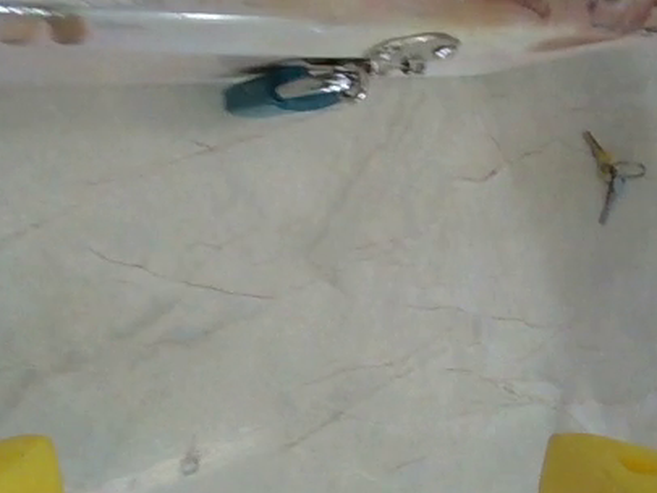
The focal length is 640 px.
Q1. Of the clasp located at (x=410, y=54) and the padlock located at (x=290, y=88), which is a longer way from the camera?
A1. the padlock

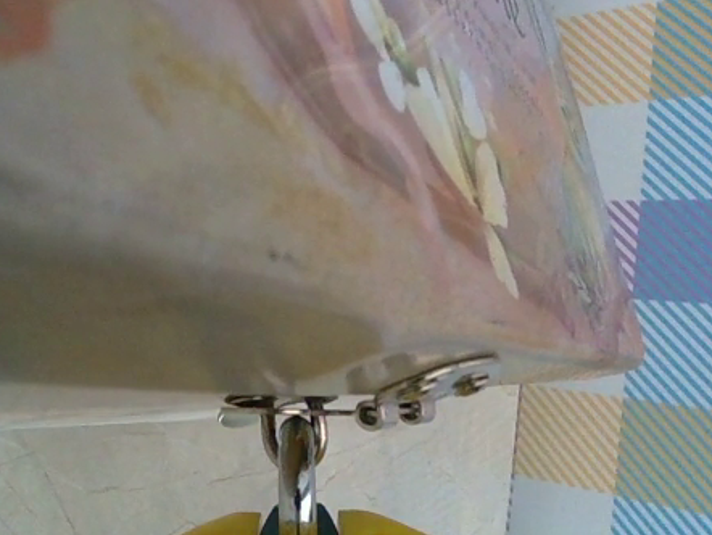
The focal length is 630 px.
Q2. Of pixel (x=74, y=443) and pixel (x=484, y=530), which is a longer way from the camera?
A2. pixel (x=484, y=530)

